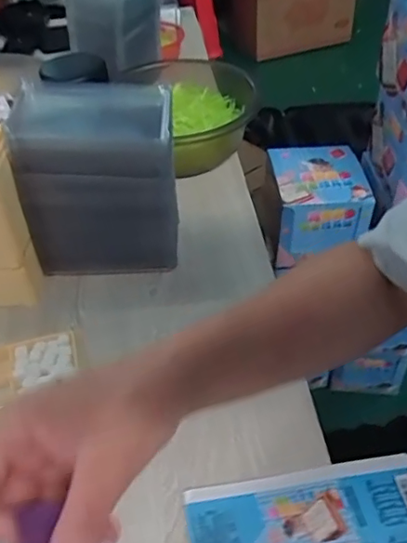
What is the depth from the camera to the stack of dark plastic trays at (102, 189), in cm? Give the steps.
Edges: (92, 83), (91, 274)
Physical size across the line of sight ~ 19.3 cm
Size in pixels = sqrt((92 - 91)**2 + (274 - 83)**2) = 191 px
Focal length ~ 550 px
Depth = focal length * physical size / size in pixels = 550 * 19.3 / 191 = 55.6 cm
